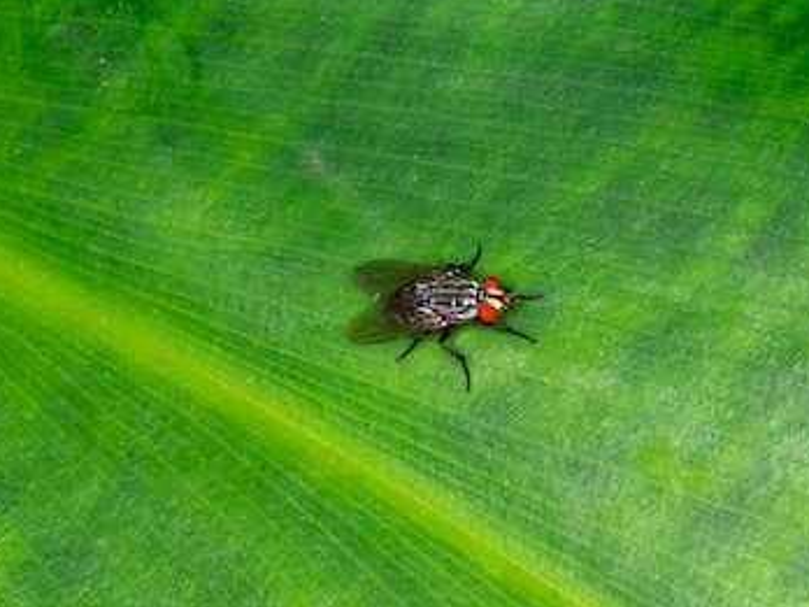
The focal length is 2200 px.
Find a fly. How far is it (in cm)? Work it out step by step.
Pixel: (431, 303)
Opposite edges: (354, 317), (542, 296)
Span in pixels = √((542 - 354)² + (317 - 296)²) = 189 px
Real span ≈ 1.1 cm
Depth = focal length · real span / span in pixels = 2200 · 1.1 / 189 = 12.8 cm
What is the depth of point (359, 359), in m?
0.13
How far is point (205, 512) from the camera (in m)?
0.13
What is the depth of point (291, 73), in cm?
13.3
